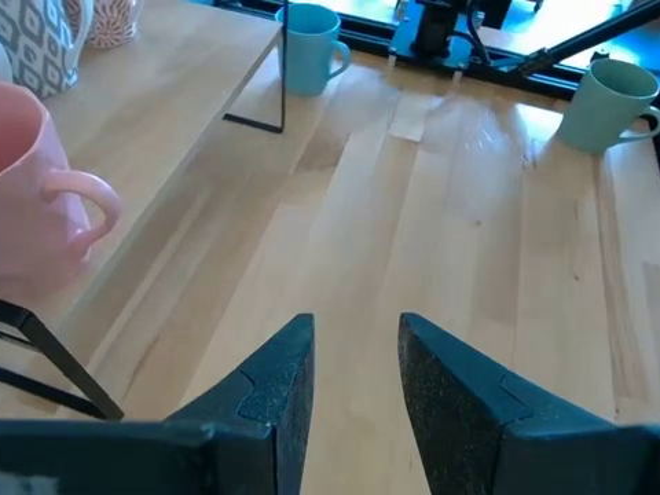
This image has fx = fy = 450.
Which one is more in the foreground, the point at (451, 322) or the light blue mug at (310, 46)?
The point at (451, 322).

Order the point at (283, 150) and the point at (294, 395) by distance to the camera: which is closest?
The point at (294, 395).

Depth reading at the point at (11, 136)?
23.8 cm.

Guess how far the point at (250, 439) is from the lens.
4.5 cm.

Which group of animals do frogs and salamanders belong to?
Amphibians

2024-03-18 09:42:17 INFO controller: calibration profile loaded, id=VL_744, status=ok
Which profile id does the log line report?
VL_744

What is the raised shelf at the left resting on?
The shelf is standing on the wooden tabletop on thin black metal legs.

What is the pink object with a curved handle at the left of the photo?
It is a mug.

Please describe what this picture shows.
The picture shows a robot gripper's two dark fingers above a light wooden surface, with several mugs placed on the surface and on a raised wooden shelf to the left.

